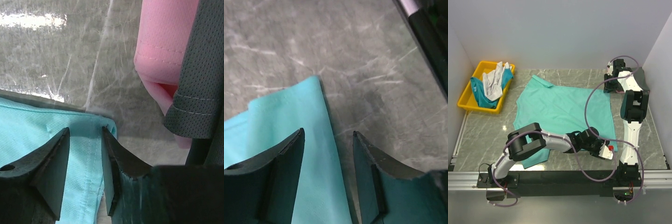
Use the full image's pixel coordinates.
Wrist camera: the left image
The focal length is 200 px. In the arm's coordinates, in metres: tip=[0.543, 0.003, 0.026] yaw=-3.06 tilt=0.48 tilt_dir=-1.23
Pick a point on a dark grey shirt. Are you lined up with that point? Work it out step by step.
Dark grey shirt: pixel (212, 74)
Going straight down, the gripper lands at: (86, 128)
Error right in the image ≈ 0.062 m
Error up in the image ≈ 0.057 m
Image right, in the arm's axes = (cos(yaw), sin(yaw)) = (cos(-3.06), sin(-3.06)) = (-0.997, -0.082)
Image up, in the arm's axes = (-sin(yaw), cos(yaw)) = (0.082, -0.997)
Move = error right × image right + error up × image up = 0.062 × (-0.997, -0.082) + 0.057 × (0.082, -0.997) = (-0.057, -0.062) m
Goal = tip + move = (0.543, 0.003) + (-0.057, -0.062) = (0.486, -0.059) m
Length of the move = √((-0.057)² + (-0.062)²) = 0.084 m
Lined up (within 0.02 m)? 0.084 ≥ 0.02, so no
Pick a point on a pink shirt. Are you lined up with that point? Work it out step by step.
Pink shirt: pixel (162, 35)
Going straight down, the gripper lands at: (86, 128)
Error right in the image ≈ 0.045 m
Error up in the image ≈ 0.071 m
Image right, in the arm's axes = (cos(yaw), sin(yaw)) = (cos(-3.06), sin(-3.06)) = (-0.997, -0.082)
Image up, in the arm's axes = (-sin(yaw), cos(yaw)) = (0.082, -0.997)
Move = error right × image right + error up × image up = 0.045 × (-0.997, -0.082) + 0.071 × (0.082, -0.997) = (-0.039, -0.074) m
Goal = tip + move = (0.543, 0.003) + (-0.039, -0.074) = (0.504, -0.071) m
Length of the move = √((-0.039)² + (-0.074)²) = 0.084 m
Lined up (within 0.02 m)? 0.084 ≥ 0.02, so no
